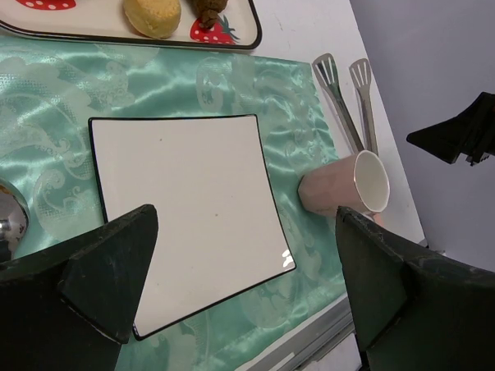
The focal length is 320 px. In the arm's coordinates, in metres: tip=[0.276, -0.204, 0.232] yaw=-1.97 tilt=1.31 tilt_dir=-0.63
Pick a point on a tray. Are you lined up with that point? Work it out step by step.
Tray: pixel (31, 11)
Where the gripper would land if lowered straight down: (108, 252)
Error right in the image ≈ -0.107 m
Error up in the image ≈ 0.222 m
Image right, in the arm's axes = (cos(yaw), sin(yaw)) = (cos(-1.97), sin(-1.97)) = (-0.389, -0.921)
Image up, in the arm's axes = (-sin(yaw), cos(yaw)) = (0.921, -0.389)
Move = error right · image right + error up · image up = -0.107 · (-0.389, -0.921) + 0.222 · (0.921, -0.389) = (0.246, 0.012) m
Goal = tip + move = (0.276, -0.204) + (0.246, 0.012) = (0.522, -0.192) m
Distance to move = √(0.246² + 0.012²) = 0.246 m
Lined up (within 0.02 m)? 0.246 ≥ 0.02, so no
